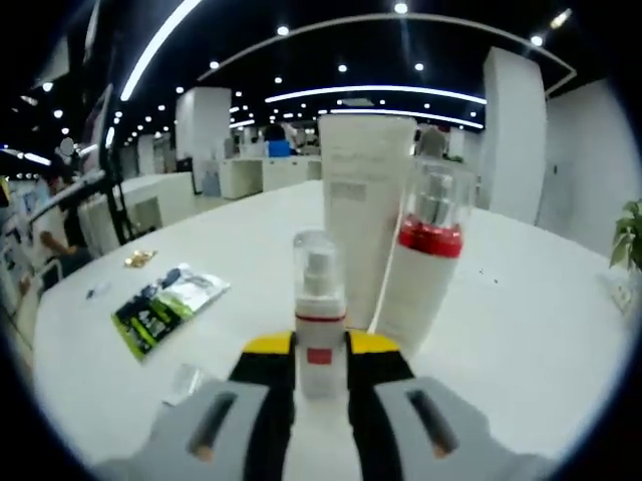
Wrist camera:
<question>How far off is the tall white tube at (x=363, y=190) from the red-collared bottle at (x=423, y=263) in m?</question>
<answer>0.053 m</answer>
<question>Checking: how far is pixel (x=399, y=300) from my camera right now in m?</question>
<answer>0.115 m</answer>
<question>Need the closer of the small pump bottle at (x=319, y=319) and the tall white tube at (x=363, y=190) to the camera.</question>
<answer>the small pump bottle</answer>
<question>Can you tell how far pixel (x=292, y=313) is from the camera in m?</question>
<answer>0.225 m</answer>
